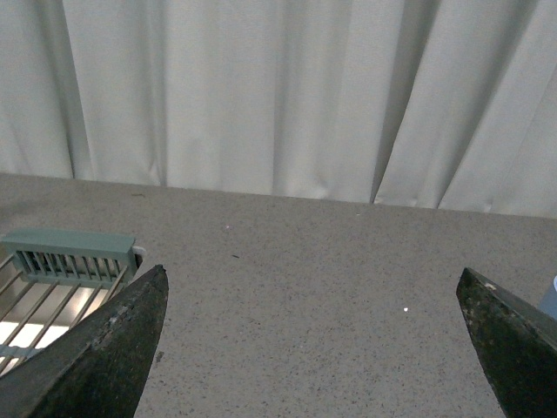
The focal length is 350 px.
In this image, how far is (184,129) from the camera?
1.999 ft

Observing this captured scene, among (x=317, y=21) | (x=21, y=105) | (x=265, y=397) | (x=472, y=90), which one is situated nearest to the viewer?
(x=265, y=397)

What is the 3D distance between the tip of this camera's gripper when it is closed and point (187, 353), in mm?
324

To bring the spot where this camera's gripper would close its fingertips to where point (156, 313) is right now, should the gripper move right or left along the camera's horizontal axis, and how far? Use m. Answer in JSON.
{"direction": "left", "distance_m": 0.041}

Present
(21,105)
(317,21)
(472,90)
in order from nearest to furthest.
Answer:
(317,21)
(472,90)
(21,105)

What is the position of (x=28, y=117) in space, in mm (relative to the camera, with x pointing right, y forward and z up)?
(-440, 607, 172)

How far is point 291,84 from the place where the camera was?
0.561 metres

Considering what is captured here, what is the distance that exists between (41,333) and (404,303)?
0.463 meters

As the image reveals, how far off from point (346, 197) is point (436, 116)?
205 mm

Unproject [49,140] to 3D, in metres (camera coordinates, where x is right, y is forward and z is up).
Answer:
(-0.420, 0.632, 0.136)

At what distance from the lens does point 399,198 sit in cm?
65.7

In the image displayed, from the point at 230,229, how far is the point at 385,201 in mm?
302

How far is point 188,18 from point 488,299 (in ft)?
1.836

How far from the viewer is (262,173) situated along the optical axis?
643mm

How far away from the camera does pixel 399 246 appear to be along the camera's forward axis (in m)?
0.560

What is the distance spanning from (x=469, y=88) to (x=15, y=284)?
0.756 m

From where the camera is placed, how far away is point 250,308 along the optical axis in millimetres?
436

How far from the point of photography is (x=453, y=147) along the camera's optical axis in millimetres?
606

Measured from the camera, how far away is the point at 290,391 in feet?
1.150

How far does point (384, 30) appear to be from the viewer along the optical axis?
494 mm

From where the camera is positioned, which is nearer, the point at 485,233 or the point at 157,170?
the point at 485,233

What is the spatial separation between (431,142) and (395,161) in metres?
0.065

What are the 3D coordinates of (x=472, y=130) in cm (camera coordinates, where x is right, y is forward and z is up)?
(32.8, 58.1, 14.2)

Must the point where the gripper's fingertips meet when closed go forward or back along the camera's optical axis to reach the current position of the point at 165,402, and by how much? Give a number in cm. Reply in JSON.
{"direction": "forward", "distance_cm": 23.2}

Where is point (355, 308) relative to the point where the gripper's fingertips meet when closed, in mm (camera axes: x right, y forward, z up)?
(91, 346, -100)

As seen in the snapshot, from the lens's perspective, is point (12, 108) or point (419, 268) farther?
point (12, 108)

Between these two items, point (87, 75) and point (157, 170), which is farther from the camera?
point (157, 170)
